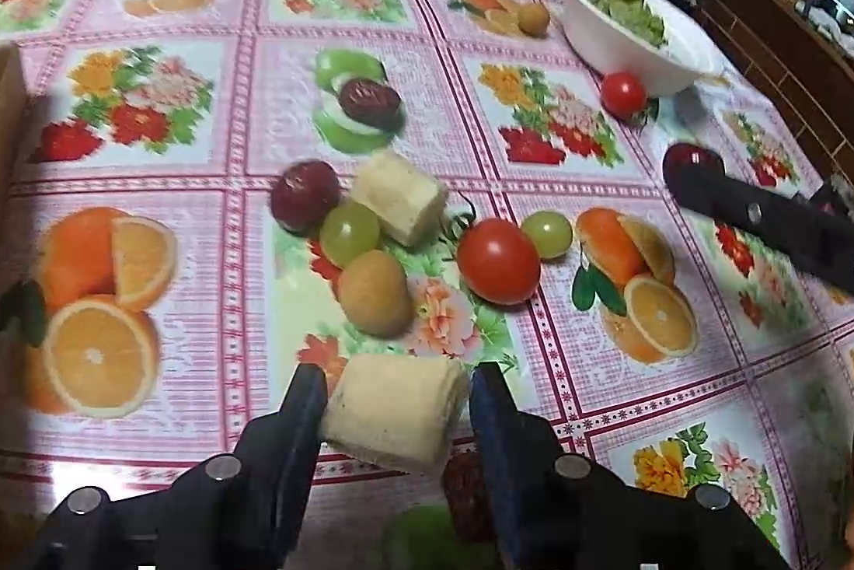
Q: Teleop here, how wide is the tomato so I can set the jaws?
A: ~3.6 cm
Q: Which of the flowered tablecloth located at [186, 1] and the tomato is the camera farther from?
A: the flowered tablecloth
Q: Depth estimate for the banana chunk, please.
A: ~10.2 cm
